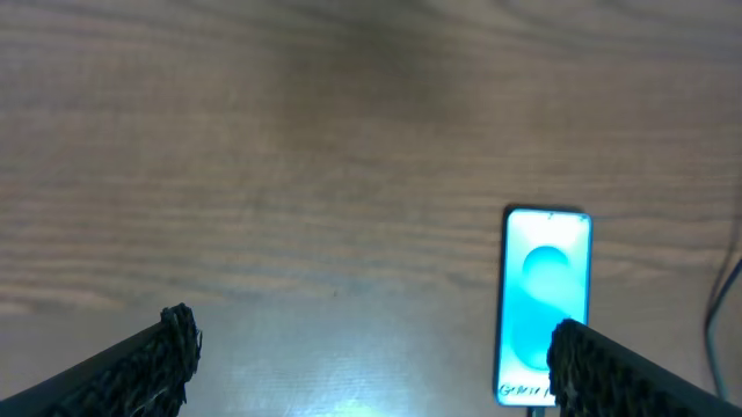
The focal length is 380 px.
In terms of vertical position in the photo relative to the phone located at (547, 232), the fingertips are further down.
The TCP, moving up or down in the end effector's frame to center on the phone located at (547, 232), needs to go 0.079 meters down.
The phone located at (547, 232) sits 0.255 meters from the gripper's fingertips.
